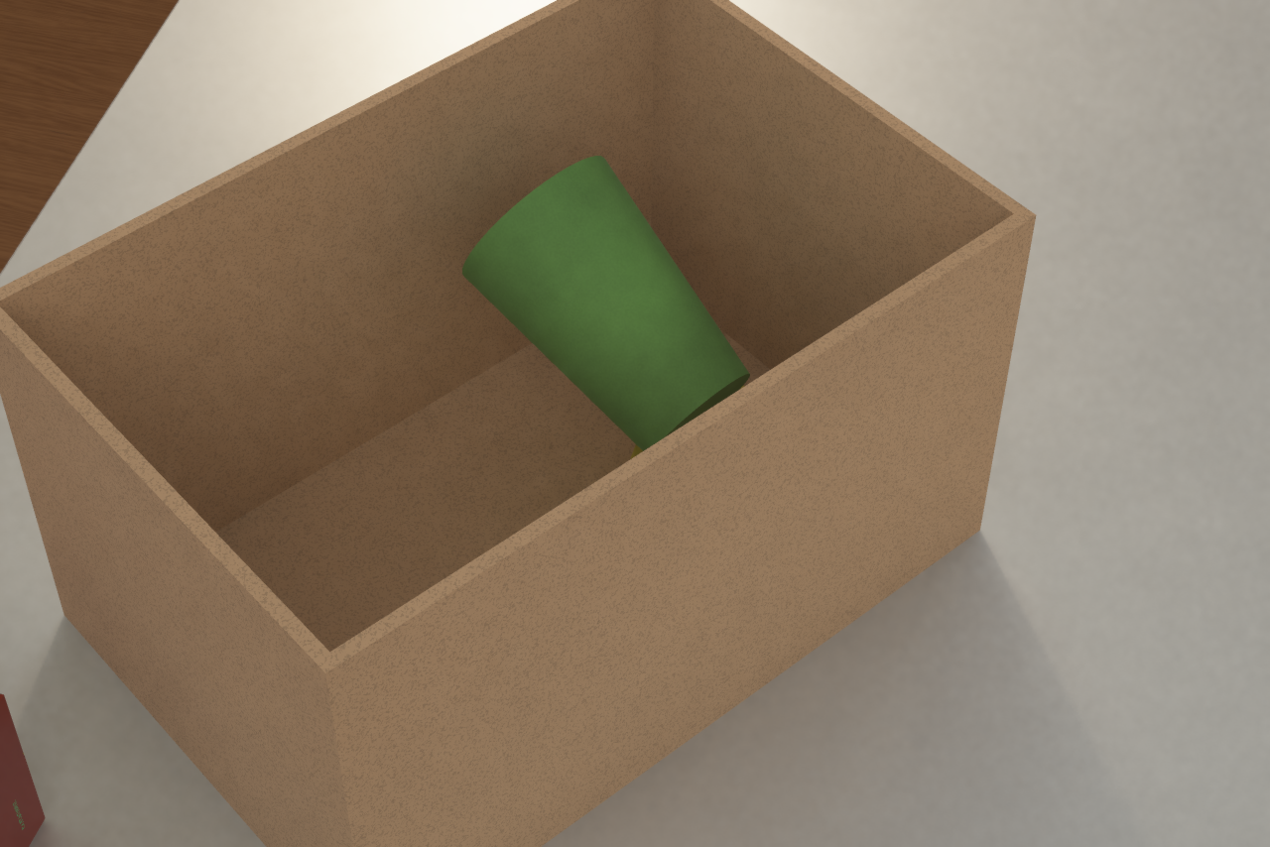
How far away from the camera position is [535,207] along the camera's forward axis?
843 mm

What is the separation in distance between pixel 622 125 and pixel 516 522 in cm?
16.7

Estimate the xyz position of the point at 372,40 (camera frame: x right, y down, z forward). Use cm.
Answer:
(-12.8, -18.7, 113.7)

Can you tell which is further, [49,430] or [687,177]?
[687,177]

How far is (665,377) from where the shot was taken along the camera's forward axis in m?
0.840

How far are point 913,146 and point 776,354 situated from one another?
166mm

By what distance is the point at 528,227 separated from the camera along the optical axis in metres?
0.843

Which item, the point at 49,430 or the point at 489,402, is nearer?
the point at 49,430

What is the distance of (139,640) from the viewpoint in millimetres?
825

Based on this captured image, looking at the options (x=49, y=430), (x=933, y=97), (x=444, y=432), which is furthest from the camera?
(x=933, y=97)

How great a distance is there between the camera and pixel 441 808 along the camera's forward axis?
764 millimetres

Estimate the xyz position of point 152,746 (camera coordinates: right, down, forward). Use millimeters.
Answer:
(-178, 119, 858)

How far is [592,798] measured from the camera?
0.835 meters

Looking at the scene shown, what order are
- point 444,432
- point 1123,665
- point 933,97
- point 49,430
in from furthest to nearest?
point 933,97
point 444,432
point 1123,665
point 49,430

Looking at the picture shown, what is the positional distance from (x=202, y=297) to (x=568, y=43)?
173 millimetres

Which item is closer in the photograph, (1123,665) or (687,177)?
(1123,665)

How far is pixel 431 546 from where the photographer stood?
0.918 metres

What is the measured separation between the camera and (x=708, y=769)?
85.2 centimetres

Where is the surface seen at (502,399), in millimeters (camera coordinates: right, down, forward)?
(-55, -10, 972)

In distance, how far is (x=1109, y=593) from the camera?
90.8 cm

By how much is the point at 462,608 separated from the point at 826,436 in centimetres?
15.9

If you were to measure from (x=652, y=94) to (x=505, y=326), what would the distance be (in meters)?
0.115

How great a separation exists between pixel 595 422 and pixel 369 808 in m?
0.269
